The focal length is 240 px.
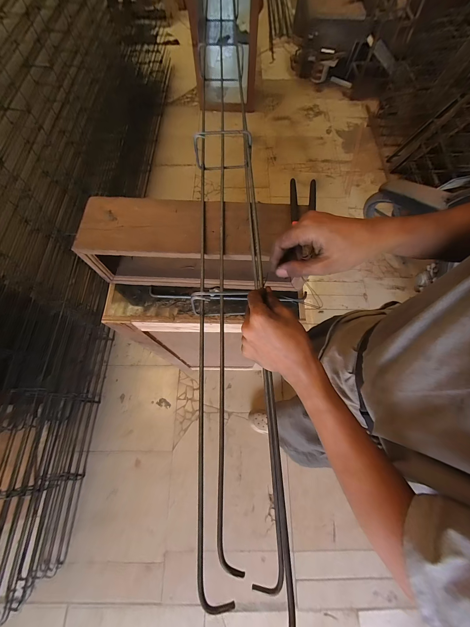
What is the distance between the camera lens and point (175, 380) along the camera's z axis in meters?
1.404

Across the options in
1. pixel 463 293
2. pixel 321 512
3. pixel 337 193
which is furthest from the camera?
pixel 337 193

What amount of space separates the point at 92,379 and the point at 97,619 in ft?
3.498

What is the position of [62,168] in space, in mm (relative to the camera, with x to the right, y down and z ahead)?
(-901, -754, 1248)

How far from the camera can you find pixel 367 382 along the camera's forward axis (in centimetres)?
35.1

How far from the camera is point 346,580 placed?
3.612ft

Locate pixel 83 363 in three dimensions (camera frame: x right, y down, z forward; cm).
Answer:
(-85.9, 28.3, 135.8)

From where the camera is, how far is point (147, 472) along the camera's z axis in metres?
1.234

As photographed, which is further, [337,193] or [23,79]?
[337,193]

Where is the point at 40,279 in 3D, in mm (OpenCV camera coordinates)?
(-961, -170, 1184)

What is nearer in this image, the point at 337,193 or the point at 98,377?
the point at 98,377

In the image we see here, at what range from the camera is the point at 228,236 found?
0.471m

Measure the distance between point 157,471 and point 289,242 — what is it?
4.598 feet

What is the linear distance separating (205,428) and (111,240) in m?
1.164

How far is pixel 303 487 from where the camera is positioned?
4.365ft

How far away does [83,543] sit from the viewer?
1.148m

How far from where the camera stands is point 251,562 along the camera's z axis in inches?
43.52

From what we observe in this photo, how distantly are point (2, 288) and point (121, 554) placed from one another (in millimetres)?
1334

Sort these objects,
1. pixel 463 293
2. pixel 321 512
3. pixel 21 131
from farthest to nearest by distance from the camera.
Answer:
1. pixel 321 512
2. pixel 21 131
3. pixel 463 293

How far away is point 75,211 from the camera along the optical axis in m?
1.314

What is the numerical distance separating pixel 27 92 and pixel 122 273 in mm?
1298

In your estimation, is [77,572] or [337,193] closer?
[77,572]

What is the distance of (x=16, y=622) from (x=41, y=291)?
1439 mm
